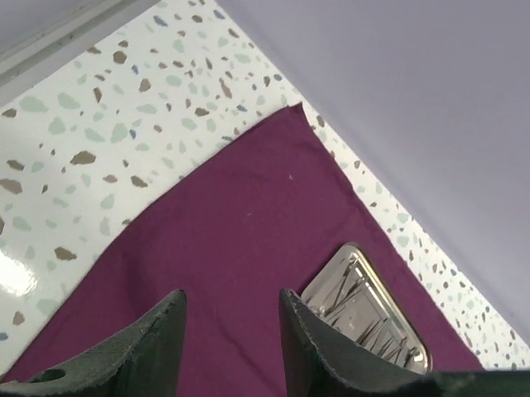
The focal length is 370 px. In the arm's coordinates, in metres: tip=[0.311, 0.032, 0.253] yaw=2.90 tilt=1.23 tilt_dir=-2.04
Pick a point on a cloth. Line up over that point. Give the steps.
Cloth: at (229, 211)
Spot straight below the gripper: (101, 329)
Offset right in the picture ≈ 0.129 m
Offset up in the picture ≈ 0.143 m
Picture right, in the arm's axes = (cos(yaw), sin(yaw)) = (cos(2.90), sin(2.90)) = (-0.971, 0.239)
Picture up, in the arm's axes = (-sin(yaw), cos(yaw)) = (-0.239, -0.971)
Move = offset right × picture right + offset up × picture up = 0.129 × (-0.971, 0.239) + 0.143 × (-0.239, -0.971) = (-0.159, -0.108) m
New position = tip + move = (0.311, 0.032) + (-0.159, -0.108) = (0.152, -0.076) m
Length of the move = √((-0.159)² + (-0.108)²) = 0.192 m
Lined up to begin with (within 0.02 m)? 0.192 ≥ 0.02, so no
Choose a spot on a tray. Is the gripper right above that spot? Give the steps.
Tray: at (367, 309)
Spot straight below the gripper: (101, 329)
Offset right in the picture ≈ 0.360 m
Offset up in the picture ≈ 0.041 m
Picture right, in the arm's axes = (cos(yaw), sin(yaw)) = (cos(2.90), sin(2.90)) = (-0.971, 0.239)
Picture up, in the arm's axes = (-sin(yaw), cos(yaw)) = (-0.239, -0.971)
Move = offset right × picture right + offset up × picture up = 0.360 × (-0.971, 0.239) + 0.041 × (-0.239, -0.971) = (-0.359, 0.046) m
New position = tip + move = (0.311, 0.032) + (-0.359, 0.046) = (-0.048, 0.078) m
Length of the move = √((-0.359)² + 0.046²) = 0.362 m
Lined up (within 0.02 m)? 0.362 ≥ 0.02, so no
